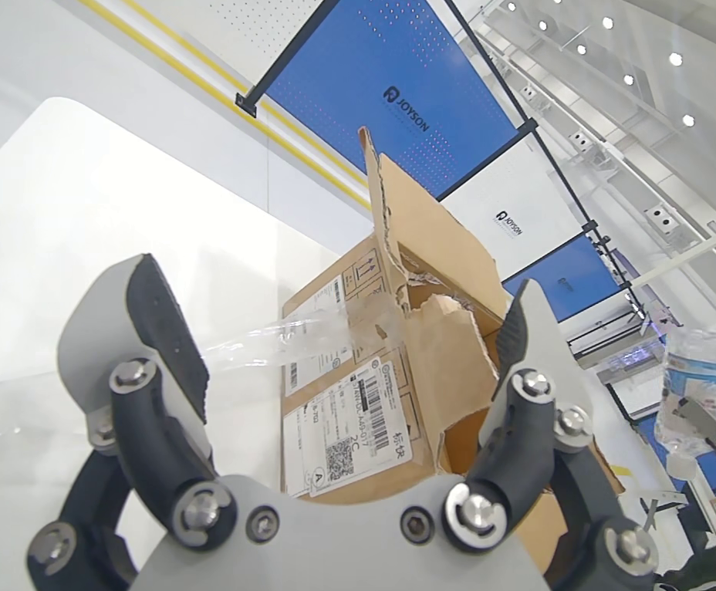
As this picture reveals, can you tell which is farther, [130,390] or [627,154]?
[627,154]

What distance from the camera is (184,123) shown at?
1.49m

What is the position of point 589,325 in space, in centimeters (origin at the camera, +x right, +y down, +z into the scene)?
(274.8, 36.2, 449.9)

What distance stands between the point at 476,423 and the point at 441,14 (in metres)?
2.06

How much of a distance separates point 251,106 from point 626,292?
13.966 feet

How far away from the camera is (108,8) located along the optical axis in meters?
1.42

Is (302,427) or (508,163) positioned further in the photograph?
(508,163)

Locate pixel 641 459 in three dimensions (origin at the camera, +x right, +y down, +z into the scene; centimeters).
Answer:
(324.5, 188.7, 432.6)

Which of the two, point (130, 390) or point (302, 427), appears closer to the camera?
point (130, 390)

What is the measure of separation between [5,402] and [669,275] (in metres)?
7.21

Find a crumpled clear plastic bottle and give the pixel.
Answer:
(690, 390)

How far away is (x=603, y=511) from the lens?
0.252ft

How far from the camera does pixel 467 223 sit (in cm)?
301.2

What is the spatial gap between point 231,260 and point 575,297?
4358 mm

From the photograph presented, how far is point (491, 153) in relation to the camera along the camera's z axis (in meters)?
2.51

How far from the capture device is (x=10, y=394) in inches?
8.73

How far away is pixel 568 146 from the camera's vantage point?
6086mm

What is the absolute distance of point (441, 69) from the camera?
2.00 meters
